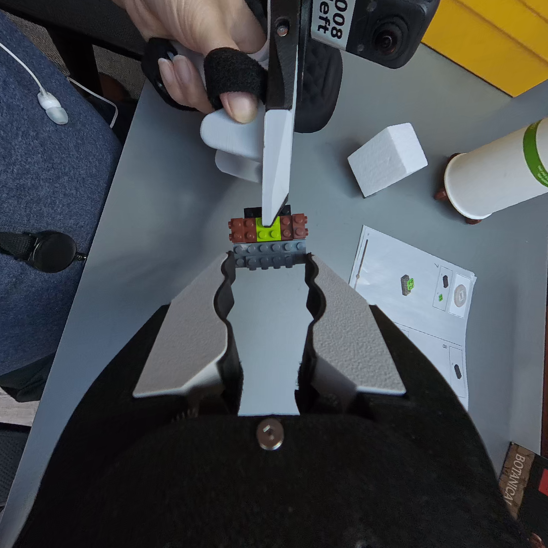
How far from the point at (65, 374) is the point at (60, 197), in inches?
roughly 5.5in
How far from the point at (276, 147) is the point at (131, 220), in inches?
roughly 6.0in
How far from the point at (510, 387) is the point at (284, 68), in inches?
roughly 17.6in
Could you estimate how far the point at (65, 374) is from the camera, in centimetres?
roughly 18.5cm
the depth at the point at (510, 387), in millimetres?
roughly 309mm
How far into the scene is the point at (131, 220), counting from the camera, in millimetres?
roughly 207mm
